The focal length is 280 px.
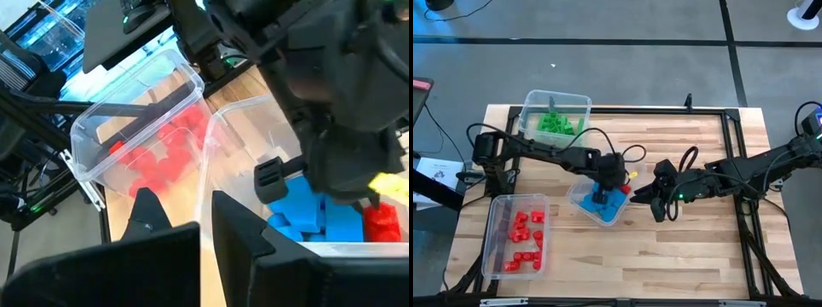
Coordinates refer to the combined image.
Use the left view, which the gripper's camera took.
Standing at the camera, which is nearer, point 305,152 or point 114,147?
point 305,152

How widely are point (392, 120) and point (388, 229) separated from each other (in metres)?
0.181

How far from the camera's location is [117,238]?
20.55 inches

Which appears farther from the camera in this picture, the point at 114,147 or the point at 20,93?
the point at 114,147

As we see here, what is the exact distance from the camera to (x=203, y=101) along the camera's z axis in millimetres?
429

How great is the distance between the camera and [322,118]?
0.779 feet

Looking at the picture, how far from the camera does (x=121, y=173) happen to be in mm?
456

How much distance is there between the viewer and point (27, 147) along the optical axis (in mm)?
2449

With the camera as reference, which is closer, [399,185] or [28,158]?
[399,185]

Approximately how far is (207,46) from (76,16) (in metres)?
2.721

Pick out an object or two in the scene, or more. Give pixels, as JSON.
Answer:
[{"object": "clear bin", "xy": [247, 115]}]

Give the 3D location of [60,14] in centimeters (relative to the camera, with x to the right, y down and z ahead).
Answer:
(-139.2, -133.4, 256.7)

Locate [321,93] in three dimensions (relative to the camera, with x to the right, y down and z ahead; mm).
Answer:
(72, -37, 174)

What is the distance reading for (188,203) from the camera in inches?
19.37

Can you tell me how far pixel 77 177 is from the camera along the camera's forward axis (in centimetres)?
42.9

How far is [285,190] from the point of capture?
0.289 metres

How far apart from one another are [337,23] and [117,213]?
514 mm

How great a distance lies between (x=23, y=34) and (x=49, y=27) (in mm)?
252
